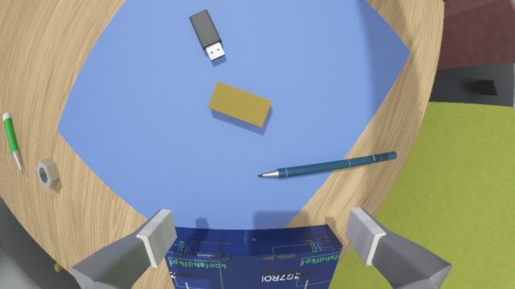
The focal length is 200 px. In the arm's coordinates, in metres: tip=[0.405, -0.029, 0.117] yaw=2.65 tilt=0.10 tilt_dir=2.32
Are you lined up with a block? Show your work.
Block: pixel (239, 103)
Going straight down, the gripper lands at: (254, 189)
Offset right in the image: about -0.011 m
Offset up in the image: about 0.072 m
Image right, in the arm's axes = (cos(yaw), sin(yaw)) = (cos(2.65), sin(2.65)) = (-0.882, 0.472)
Image up, in the arm's axes = (-sin(yaw), cos(yaw)) = (-0.472, -0.882)
Move = offset right * image right + offset up * image up = -0.011 * (-0.882, 0.472) + 0.072 * (-0.472, -0.882) = (-0.024, -0.069) m
New position = tip + move = (0.405, -0.029) + (-0.024, -0.069) = (0.381, -0.098) m
Length of the move = sqrt((-0.024)^2 + (-0.069)^2) = 0.073 m
Lined up (within 0.02 m)? 0.073 >= 0.02, so no
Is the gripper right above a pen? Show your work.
Pen: pixel (329, 165)
Going straight down, the gripper lands at: (254, 189)
Offset right in the image: about 0.065 m
Offset up in the image: about 0.021 m
Image right, in the arm's axes = (cos(yaw), sin(yaw)) = (cos(2.65), sin(2.65)) = (-0.882, 0.472)
Image up, in the arm's axes = (-sin(yaw), cos(yaw)) = (-0.472, -0.882)
Move = offset right * image right + offset up * image up = 0.065 * (-0.882, 0.472) + 0.021 * (-0.472, -0.882) = (-0.067, 0.012) m
New position = tip + move = (0.405, -0.029) + (-0.067, 0.012) = (0.338, -0.017) m
Length of the move = sqrt((-0.067)^2 + 0.012^2) = 0.068 m
Lined up (within 0.02 m)? 0.068 >= 0.02, so no
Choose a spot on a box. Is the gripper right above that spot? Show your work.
Box: pixel (253, 258)
Going straight down, the gripper lands at: (254, 189)
Offset right in the image: about -0.004 m
Offset up in the image: about -0.045 m
Image right, in the arm's axes = (cos(yaw), sin(yaw)) = (cos(2.65), sin(2.65)) = (-0.882, 0.472)
Image up, in the arm's axes = (-sin(yaw), cos(yaw)) = (-0.472, -0.882)
Move = offset right * image right + offset up * image up = -0.004 * (-0.882, 0.472) + (-0.045) * (-0.472, -0.882) = (0.025, 0.038) m
New position = tip + move = (0.405, -0.029) + (0.025, 0.038) = (0.430, 0.009) m
Length of the move = sqrt(0.025^2 + 0.038^2) = 0.045 m
Lined up (within 0.02 m)? 0.045 >= 0.02, so no
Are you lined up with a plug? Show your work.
Plug: pixel (207, 34)
Going straight down, the gripper lands at: (254, 189)
Offset right in the image: about -0.036 m
Offset up in the image: about 0.129 m
Image right, in the arm's axes = (cos(yaw), sin(yaw)) = (cos(2.65), sin(2.65)) = (-0.882, 0.472)
Image up, in the arm's axes = (-sin(yaw), cos(yaw)) = (-0.472, -0.882)
Move = offset right * image right + offset up * image up = -0.036 * (-0.882, 0.472) + 0.129 * (-0.472, -0.882) = (-0.029, -0.131) m
New position = tip + move = (0.405, -0.029) + (-0.029, -0.131) = (0.376, -0.160) m
Length of the move = sqrt((-0.029)^2 + (-0.131)^2) = 0.134 m
Lined up (within 0.02 m)? 0.134 >= 0.02, so no
